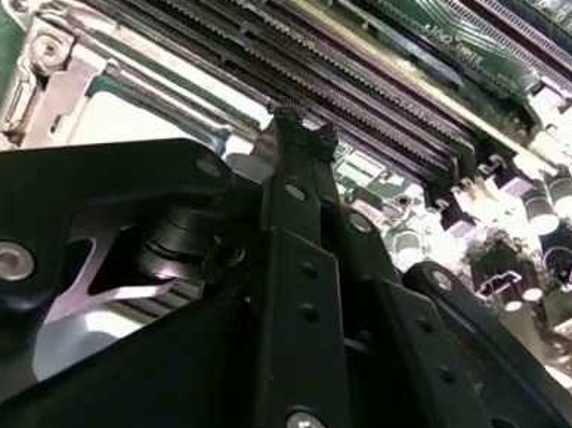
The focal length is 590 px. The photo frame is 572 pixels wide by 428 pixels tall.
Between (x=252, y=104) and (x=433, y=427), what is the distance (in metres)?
0.11

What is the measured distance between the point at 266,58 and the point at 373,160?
0.05 metres

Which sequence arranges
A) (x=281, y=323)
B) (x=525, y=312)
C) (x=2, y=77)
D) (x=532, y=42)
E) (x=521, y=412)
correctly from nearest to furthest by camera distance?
(x=281, y=323), (x=521, y=412), (x=532, y=42), (x=2, y=77), (x=525, y=312)

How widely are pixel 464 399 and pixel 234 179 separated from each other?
0.187 ft

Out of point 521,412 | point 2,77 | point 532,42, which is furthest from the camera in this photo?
point 2,77

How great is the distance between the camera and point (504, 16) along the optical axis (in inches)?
5.15

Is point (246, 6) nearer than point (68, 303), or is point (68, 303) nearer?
point (68, 303)

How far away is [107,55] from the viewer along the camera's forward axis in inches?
6.02

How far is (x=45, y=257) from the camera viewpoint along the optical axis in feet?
0.24

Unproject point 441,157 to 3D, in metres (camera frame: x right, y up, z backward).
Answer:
(0.044, 0.016, -0.169)

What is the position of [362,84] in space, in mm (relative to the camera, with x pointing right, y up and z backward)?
(21, 35, -158)

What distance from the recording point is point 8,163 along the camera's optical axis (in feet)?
0.28

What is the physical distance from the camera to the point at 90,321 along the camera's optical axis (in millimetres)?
242

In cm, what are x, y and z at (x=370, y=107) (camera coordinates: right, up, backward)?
(2.3, 2.9, -16.1)

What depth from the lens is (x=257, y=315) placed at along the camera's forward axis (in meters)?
0.08

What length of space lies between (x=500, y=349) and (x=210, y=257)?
0.05m

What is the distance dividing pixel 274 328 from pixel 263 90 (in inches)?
3.85

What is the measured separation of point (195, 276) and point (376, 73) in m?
0.07

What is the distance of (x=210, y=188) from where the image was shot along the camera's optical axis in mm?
106

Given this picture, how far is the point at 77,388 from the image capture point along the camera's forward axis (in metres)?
0.06

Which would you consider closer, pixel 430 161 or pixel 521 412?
pixel 521 412

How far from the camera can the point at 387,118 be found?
16.3 cm

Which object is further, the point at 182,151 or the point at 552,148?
the point at 552,148
